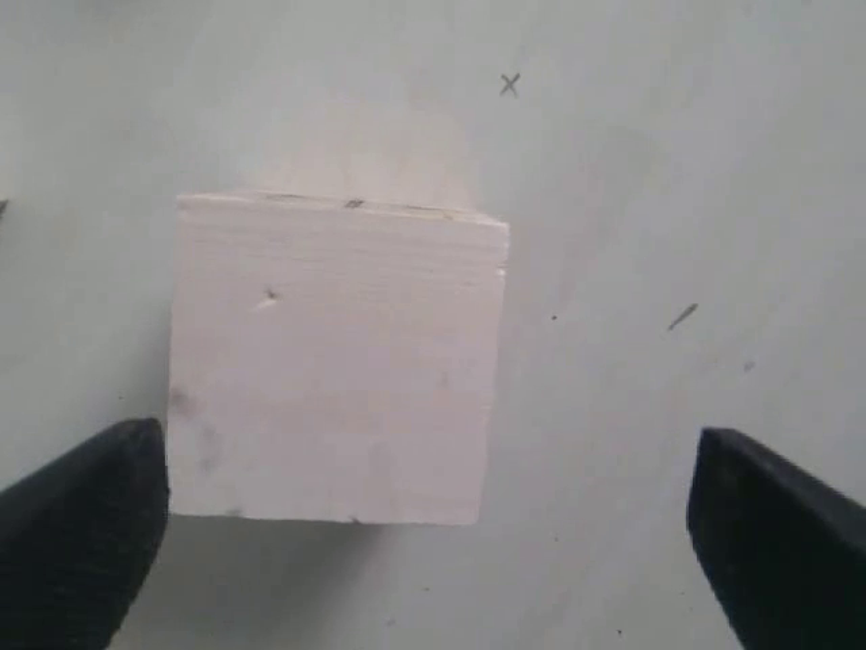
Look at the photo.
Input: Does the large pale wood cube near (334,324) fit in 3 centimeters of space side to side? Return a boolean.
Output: false
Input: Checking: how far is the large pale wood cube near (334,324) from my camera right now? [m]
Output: about 0.162 meters
